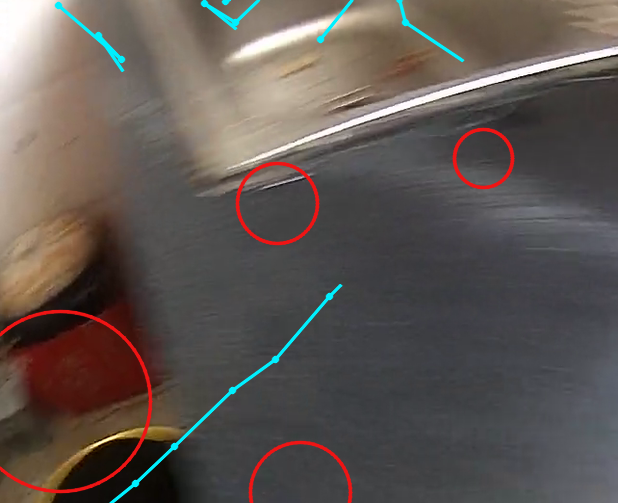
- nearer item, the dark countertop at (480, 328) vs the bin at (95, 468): dark countertop
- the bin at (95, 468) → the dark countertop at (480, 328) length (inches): 18.7
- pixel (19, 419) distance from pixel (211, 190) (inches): 37.1
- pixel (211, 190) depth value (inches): 14.4
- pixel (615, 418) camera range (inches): 8.8
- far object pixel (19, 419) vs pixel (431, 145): pixel (19, 419)
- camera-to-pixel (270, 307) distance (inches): 11.7
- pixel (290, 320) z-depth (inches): 11.4
